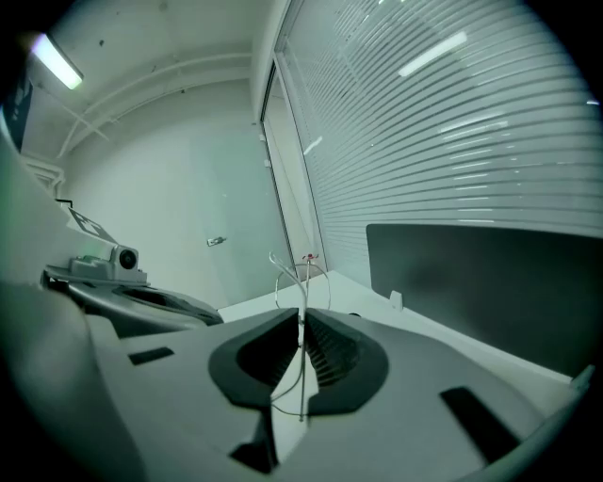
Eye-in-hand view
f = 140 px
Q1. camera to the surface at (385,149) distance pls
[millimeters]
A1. 293 millimeters

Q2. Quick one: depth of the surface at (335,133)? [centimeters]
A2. 43.7 centimeters

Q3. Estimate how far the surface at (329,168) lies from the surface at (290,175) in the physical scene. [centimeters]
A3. 143.8 centimeters

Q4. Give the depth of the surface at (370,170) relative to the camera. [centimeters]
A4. 36.0 centimeters

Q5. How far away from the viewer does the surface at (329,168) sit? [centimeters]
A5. 53.7 centimeters

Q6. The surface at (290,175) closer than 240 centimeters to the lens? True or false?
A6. True

